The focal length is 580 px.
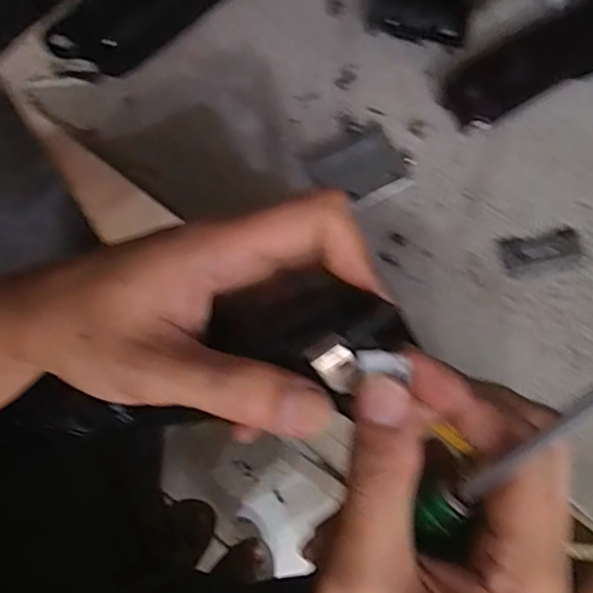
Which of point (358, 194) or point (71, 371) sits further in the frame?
point (358, 194)

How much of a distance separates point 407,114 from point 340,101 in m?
0.037

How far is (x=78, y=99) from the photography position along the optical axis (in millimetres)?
323

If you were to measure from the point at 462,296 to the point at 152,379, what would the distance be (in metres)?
0.161

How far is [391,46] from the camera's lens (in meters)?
0.338

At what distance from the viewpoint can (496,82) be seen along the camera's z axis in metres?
0.317

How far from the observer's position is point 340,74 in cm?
32.9

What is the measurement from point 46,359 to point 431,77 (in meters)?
0.248

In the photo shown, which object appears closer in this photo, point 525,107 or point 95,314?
point 95,314

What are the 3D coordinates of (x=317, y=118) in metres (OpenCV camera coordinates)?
(0.011, -0.094, 0.321)

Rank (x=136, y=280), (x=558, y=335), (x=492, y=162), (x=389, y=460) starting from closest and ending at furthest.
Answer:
(x=389, y=460), (x=136, y=280), (x=558, y=335), (x=492, y=162)

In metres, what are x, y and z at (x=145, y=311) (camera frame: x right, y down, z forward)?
(-0.054, 0.006, 0.208)

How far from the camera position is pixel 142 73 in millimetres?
326

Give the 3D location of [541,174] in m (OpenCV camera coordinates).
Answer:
(0.127, -0.062, 0.312)

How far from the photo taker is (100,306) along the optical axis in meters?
0.209

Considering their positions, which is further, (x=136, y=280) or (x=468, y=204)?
(x=468, y=204)

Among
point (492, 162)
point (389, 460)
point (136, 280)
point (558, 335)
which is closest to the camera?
point (389, 460)

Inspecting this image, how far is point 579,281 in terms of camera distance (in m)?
0.291

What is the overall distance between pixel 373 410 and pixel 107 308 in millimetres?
101

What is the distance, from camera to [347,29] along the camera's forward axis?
34.0 cm

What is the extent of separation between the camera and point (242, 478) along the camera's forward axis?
1.101 m

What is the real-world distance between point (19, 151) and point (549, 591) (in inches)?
21.34

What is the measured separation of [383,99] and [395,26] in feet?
0.146
